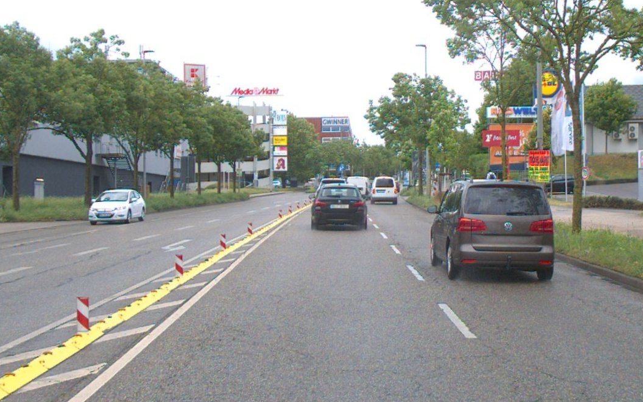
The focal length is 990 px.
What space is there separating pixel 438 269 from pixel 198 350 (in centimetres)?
936

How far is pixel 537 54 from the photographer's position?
26.0 meters

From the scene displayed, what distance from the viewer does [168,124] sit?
2430 inches

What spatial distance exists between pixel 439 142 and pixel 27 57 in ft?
89.0

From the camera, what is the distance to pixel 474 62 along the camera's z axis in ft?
111

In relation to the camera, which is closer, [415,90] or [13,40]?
[13,40]

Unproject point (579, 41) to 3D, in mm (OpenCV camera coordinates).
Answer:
(6154, -3619, 23294)

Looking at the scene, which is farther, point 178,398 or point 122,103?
point 122,103

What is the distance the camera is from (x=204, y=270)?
1792cm

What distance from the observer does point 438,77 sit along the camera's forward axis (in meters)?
61.8

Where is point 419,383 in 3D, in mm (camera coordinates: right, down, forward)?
(770, 1371, 7783)

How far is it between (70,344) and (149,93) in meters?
46.2

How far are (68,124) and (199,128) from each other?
69.9ft

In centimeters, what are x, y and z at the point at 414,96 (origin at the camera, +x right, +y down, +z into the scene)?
(656, -699, 6943)

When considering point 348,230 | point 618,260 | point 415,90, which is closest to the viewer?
point 618,260

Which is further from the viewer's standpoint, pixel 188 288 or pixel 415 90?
pixel 415 90

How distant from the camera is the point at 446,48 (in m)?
32.3

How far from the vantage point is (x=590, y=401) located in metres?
7.24

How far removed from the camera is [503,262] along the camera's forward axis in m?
15.1

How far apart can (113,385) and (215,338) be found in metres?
2.36

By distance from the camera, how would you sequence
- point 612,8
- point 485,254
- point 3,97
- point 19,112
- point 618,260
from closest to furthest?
point 485,254
point 618,260
point 612,8
point 3,97
point 19,112

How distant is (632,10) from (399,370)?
18.5m

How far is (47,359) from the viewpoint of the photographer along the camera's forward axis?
8.62 metres
